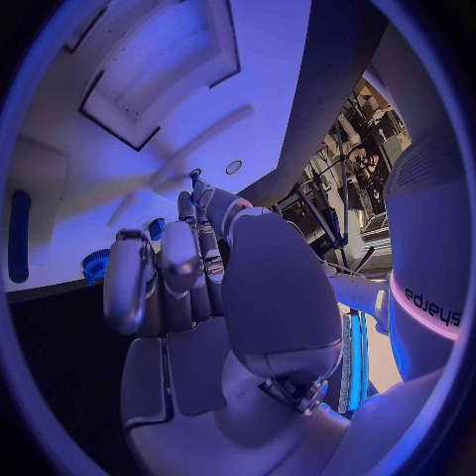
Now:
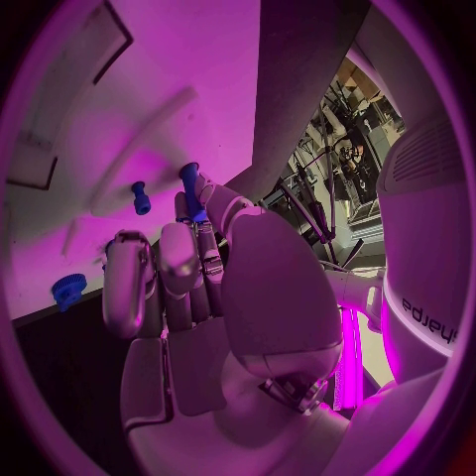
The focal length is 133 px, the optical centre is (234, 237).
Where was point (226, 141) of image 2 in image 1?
[263, 146]
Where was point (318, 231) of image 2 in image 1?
[331, 237]
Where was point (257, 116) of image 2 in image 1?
[287, 128]
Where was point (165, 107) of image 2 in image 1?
[231, 115]
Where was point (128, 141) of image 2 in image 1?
[199, 134]
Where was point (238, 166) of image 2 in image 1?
[266, 168]
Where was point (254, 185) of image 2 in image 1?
[274, 188]
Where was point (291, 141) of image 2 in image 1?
[310, 149]
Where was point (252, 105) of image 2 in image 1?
[285, 120]
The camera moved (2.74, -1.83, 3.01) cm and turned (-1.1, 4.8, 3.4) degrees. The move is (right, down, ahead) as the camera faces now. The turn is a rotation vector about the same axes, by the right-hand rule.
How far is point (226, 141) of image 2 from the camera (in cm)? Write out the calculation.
Same point in image 1: (263, 146)
Lens distortion: too large to triangulate
Estimated depth ≈ 12.9 cm
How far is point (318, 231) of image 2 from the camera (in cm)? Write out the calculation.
Same point in image 1: (331, 237)
Lens distortion: too large to triangulate
Estimated depth ≈ 59.2 cm
